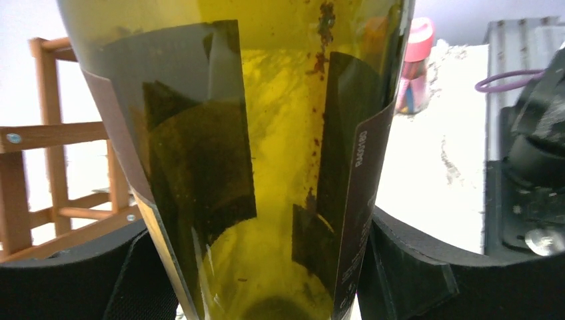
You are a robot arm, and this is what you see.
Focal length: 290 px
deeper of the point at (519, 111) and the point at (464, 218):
The point at (464, 218).
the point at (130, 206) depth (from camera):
34.2 cm.
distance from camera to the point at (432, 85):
45.2 cm.
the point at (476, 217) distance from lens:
31.6 cm.
